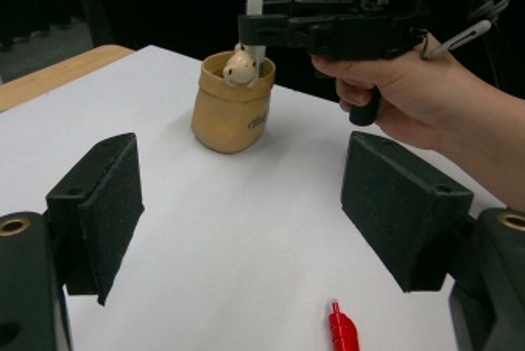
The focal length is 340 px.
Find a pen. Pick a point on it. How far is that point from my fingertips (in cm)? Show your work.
Where the fingertips would meet: pixel (234, 157), depth ≈ 10.8 cm
Pen: pixel (341, 326), depth ≈ 20.8 cm
Forward = object depth − fingertip depth = 20.8 − 10.8 = 10.0 cm
Right of the fingertips ≈ 7.1 cm
Down from the fingertips ≈ 10.0 cm
Distance = √(forward² + right² + down²) = √(10.0² + 7.1² + 10.0²) = 15.8 cm
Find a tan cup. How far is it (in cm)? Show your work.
Location: (229, 114)
Edge pixels: (197, 96), (268, 109)
Size in pixels = √((268 − 197)² + (109 − 96)²) = 72 px
Physical size ≈ 7.0 cm
Depth = focal length × physical size ÷ size in pixels = 340 × 7.0 ÷ 72 = 33.1 cm
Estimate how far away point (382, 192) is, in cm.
9.2
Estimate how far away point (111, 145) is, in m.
0.10
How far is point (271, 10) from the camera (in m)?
0.29
